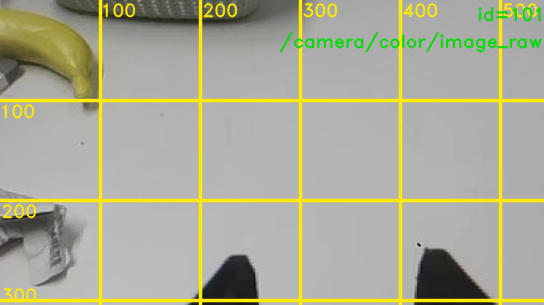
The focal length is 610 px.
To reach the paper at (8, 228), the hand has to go left.
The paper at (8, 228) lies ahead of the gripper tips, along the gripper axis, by 0.230m.
